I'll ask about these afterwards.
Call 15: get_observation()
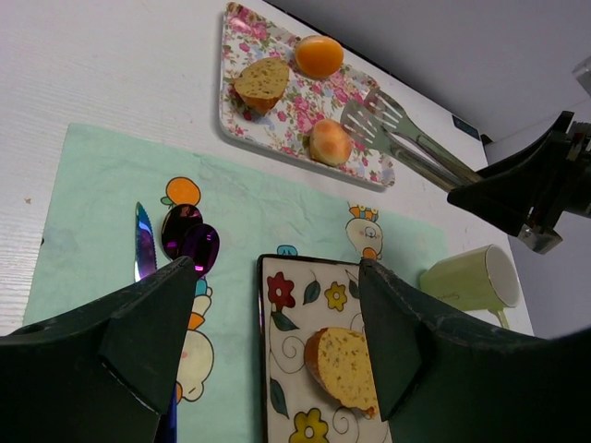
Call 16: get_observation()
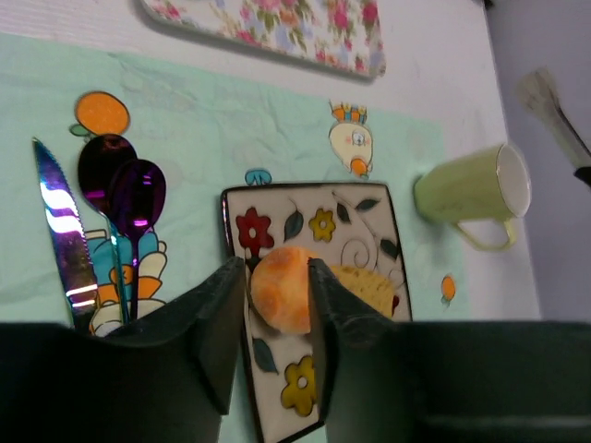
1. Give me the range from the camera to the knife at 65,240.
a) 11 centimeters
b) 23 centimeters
b)
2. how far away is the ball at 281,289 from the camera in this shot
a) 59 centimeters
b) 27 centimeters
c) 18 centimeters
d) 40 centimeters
b)
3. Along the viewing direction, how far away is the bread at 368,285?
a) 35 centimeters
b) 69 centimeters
a)
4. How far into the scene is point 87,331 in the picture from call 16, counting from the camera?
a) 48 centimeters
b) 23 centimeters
b)
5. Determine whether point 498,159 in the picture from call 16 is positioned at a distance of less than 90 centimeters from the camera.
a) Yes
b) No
a)
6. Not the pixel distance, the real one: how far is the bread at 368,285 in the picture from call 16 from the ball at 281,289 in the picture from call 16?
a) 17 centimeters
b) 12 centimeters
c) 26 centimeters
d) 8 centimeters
b)
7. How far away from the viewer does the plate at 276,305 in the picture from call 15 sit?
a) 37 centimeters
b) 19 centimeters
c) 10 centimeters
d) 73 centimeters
a)
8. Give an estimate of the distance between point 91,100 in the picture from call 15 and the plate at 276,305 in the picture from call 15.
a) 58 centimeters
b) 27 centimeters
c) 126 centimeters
b)
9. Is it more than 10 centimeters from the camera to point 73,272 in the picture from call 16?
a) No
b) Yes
b)
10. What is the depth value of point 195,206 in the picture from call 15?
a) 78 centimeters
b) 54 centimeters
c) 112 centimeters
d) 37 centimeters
d)
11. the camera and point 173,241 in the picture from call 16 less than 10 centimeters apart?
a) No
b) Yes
a)
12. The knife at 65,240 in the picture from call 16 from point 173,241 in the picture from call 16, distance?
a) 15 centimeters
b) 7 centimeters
b)
